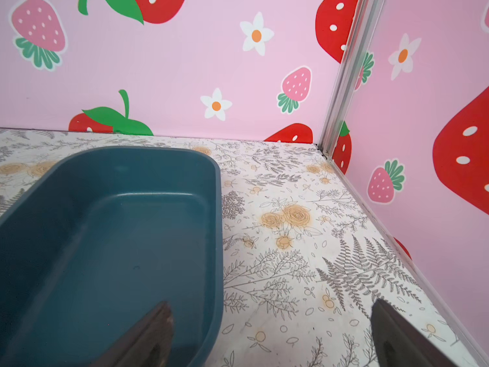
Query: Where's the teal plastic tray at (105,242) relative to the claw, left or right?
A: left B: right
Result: A
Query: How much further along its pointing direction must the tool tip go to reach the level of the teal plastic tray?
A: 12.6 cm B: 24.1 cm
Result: A
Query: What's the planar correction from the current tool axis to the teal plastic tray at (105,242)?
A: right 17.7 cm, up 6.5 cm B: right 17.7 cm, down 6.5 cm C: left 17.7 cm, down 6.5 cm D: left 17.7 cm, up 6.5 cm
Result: C
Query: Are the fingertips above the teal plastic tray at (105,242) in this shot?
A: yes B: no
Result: B
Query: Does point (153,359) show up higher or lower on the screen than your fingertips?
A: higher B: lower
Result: B
